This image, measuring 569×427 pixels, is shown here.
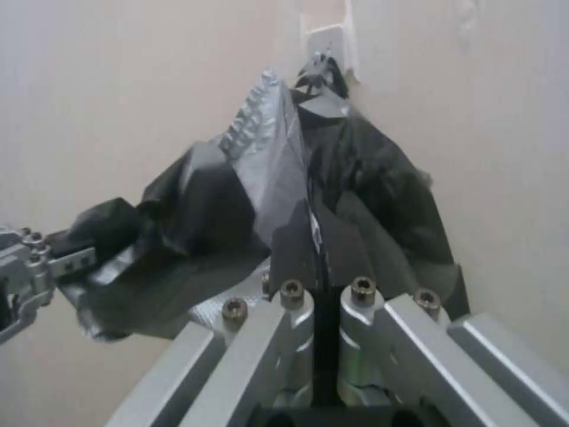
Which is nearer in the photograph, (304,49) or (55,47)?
(304,49)

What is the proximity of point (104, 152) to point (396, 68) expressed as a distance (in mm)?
526

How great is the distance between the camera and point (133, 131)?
518 millimetres

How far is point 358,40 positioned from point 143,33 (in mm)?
372

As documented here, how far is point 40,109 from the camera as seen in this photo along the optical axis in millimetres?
619

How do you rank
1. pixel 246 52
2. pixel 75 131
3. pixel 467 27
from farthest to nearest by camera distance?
pixel 75 131
pixel 246 52
pixel 467 27

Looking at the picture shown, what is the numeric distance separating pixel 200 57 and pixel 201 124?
0.08 metres

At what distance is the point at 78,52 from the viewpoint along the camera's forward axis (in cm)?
55.8

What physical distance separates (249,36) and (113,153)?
321 millimetres

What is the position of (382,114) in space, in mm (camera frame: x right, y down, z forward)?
(117, -90, 348)

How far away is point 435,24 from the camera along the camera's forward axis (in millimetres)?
313

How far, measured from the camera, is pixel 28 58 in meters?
0.62

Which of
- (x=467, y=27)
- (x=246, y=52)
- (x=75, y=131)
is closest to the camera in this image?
(x=467, y=27)

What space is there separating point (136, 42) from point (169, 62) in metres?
0.08

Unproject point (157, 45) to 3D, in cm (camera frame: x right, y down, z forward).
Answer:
(-21.5, -21.2, 48.2)

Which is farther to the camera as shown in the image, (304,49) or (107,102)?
(107,102)

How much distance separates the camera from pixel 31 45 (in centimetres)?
61.3

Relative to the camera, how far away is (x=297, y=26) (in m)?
0.39

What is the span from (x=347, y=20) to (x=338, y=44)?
0.03 metres

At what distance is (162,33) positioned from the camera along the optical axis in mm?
477

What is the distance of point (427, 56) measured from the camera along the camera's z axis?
12.62 inches

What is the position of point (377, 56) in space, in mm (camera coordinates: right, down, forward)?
(109, -140, 341)
